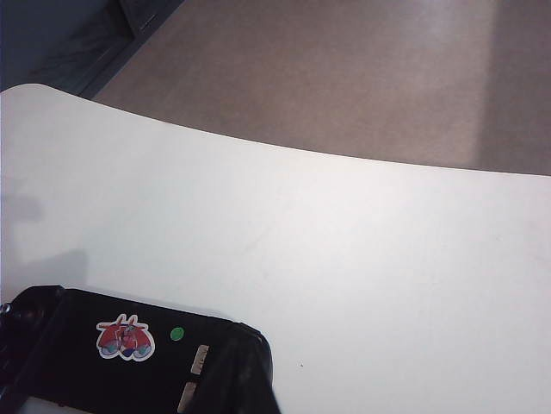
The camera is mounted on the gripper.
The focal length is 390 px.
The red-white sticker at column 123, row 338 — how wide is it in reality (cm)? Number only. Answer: 4.1
